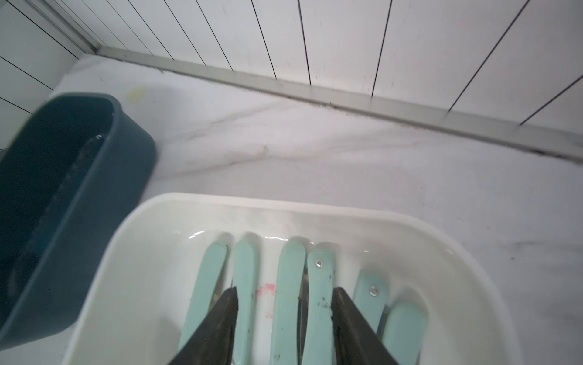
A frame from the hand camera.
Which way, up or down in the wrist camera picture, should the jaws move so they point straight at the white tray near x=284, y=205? up
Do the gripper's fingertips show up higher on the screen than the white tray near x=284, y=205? no
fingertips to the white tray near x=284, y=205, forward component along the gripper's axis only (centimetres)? 5.4
